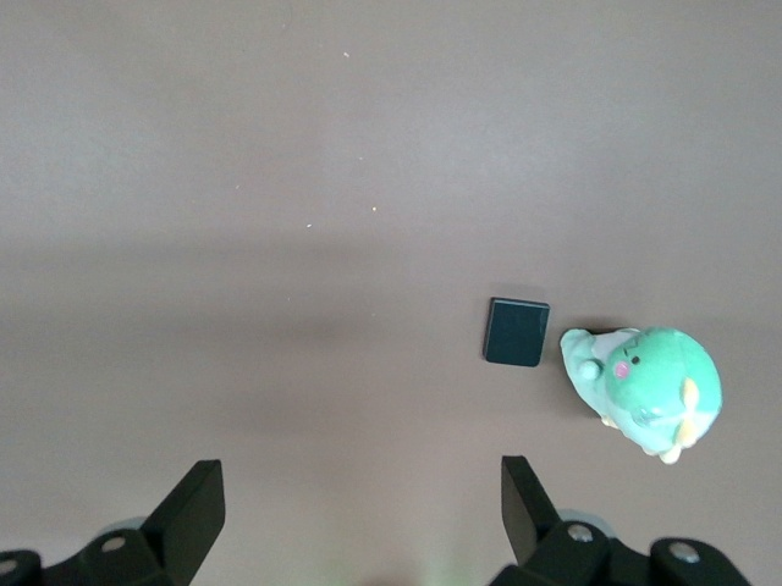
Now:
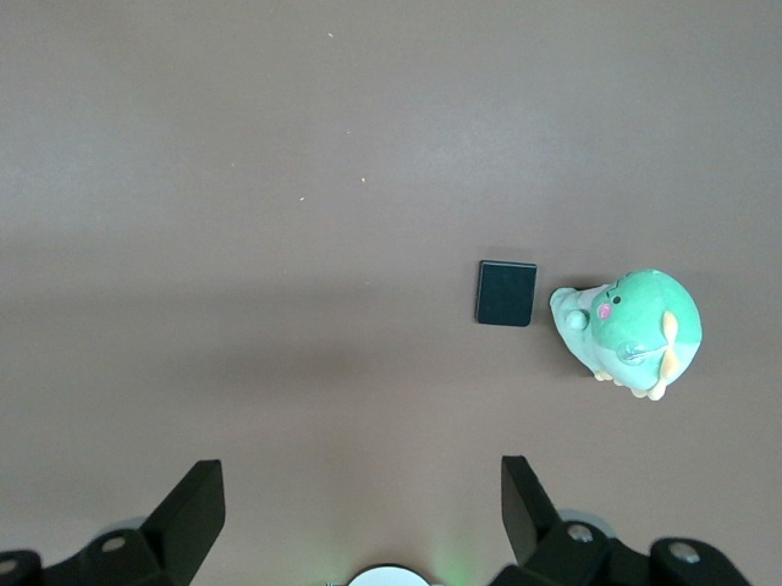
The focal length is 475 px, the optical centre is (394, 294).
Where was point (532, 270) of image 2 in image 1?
[544, 310]
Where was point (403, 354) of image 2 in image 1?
[407, 388]
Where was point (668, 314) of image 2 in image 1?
[689, 381]
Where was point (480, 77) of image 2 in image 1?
[502, 107]
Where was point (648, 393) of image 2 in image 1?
[660, 454]
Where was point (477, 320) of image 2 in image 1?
[484, 358]
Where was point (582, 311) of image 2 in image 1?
[596, 362]
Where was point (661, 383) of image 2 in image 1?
[676, 449]
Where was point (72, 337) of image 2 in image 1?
[64, 356]
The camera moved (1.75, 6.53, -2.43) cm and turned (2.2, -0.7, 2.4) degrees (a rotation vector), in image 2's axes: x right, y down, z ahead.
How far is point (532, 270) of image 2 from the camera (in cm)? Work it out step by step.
Same point in image 1: (544, 310)
Lens distortion: small
With the camera's turn undone = (544, 310) rotated by (-2.2, 0.7, -2.4) degrees = (552, 322)
Disparity in y = 322 - 270 = 52 px
Pixels from centre = 322 - 294 = 28 px
Depth = (focal length * move down - pixels from centre * move ahead) / disparity = (475 * 6.53 - 28 * (-2.43)) / 52 = (3101.75 - (-68.04)) / 52 = 3169.79 / 52 = 61.0 cm
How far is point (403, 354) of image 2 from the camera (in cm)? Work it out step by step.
Same point in image 1: (407, 388)
Lens distortion: small
With the camera's turn undone = (407, 388) rotated by (-2.2, 0.7, -2.4) degrees = (417, 406)
Disparity in y = 406 - 354 = 52 px
Pixels from centre = 406 - 294 = 112 px
Depth = (focal length * move down - pixels from centre * move ahead) / disparity = (475 * 6.53 - 112 * (-2.43)) / 52 = (3101.75 - (-272.16)) / 52 = 3373.91 / 52 = 64.9 cm
